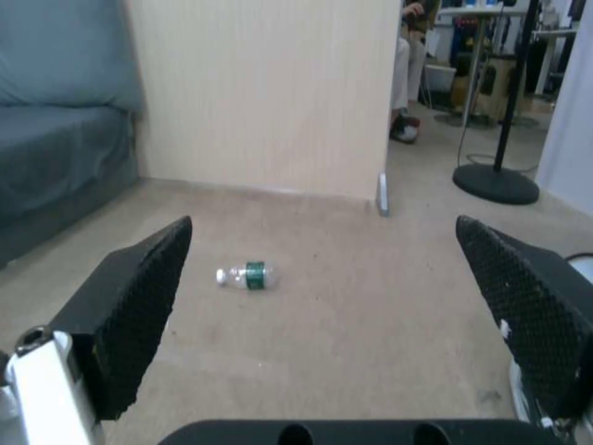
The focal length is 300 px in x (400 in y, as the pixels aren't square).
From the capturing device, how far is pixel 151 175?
1.647m

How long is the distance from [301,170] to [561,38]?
4.520 meters

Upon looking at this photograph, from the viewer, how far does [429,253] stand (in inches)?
44.82

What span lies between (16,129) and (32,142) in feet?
0.395

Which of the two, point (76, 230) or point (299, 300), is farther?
point (76, 230)

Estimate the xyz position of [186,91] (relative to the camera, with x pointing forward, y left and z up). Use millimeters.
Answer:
(1440, 522, 476)

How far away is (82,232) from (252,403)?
0.963 metres

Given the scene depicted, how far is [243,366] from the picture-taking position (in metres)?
0.721

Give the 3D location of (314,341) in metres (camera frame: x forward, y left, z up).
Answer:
(0.787, -0.050, -0.232)

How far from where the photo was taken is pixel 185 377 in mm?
691

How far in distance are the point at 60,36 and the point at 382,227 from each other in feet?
4.931

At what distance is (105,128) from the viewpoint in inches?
51.95

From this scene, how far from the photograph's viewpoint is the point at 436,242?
3.929ft

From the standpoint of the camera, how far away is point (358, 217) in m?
1.333

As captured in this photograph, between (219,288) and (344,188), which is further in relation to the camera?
(344,188)

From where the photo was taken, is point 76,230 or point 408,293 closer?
point 408,293

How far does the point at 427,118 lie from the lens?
318.2 centimetres

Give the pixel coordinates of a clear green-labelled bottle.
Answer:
(248, 275)
